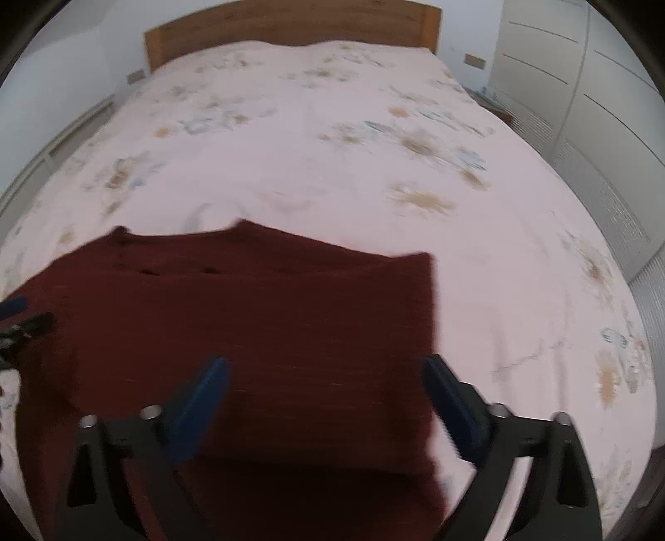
(1) how far away is the spot at pixel (306,480) from the camera in this shot
a) 0.061 meters b) 0.029 meters c) 0.128 meters
Solution: c)
(2) What is the direct line distance between the spot at pixel (264,451) and the spot at pixel (306,480)?
a) 0.010 meters b) 0.034 meters c) 0.063 meters d) 0.018 meters
Solution: b)
(3) Depth of the spot at pixel (382,244) from the viewer?
a) 0.471 meters b) 0.246 meters
Solution: b)
(4) Please give distance of the spot at pixel (266,457) from the spot at pixel (316,339).
a) 0.128 meters b) 0.064 meters c) 0.090 meters
Solution: c)
